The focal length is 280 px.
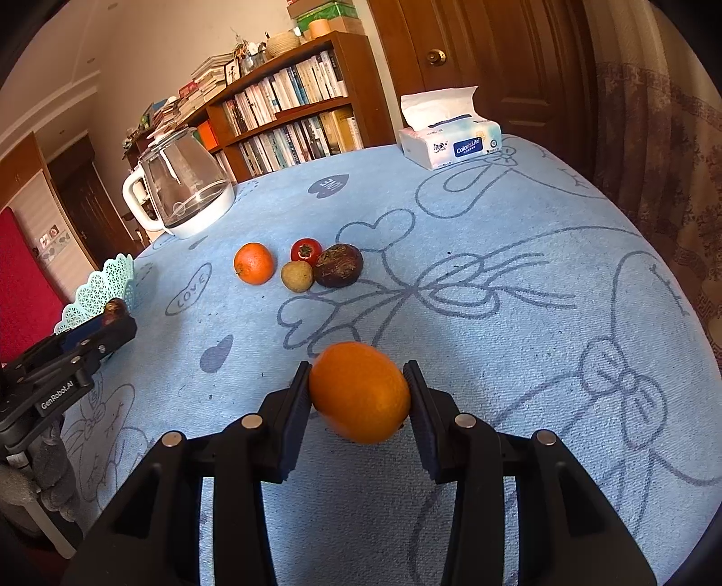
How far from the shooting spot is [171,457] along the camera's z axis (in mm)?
55

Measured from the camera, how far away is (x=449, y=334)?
160 mm

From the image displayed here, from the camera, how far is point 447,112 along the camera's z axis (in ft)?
1.043

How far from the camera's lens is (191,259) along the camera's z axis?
0.335 m

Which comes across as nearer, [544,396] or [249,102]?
[544,396]

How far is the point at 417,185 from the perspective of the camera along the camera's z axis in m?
0.302

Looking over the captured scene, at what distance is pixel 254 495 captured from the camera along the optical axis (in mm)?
49

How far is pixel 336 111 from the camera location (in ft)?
2.881

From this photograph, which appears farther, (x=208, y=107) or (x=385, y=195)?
(x=208, y=107)

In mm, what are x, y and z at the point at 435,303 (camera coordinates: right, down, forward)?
(50, 4, 179)

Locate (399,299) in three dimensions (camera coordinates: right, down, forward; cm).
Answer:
(2.7, 0.2, 19.0)

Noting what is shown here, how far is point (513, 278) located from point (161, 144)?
0.510 meters

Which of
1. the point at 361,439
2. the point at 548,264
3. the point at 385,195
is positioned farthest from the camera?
the point at 385,195

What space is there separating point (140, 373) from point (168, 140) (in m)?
0.363

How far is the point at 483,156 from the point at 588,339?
30.0 cm

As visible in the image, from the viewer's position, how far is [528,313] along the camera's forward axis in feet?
0.498

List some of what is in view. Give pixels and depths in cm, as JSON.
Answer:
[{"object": "orange", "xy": [359, 391], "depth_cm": 9.5}]

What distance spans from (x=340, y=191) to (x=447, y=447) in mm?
336
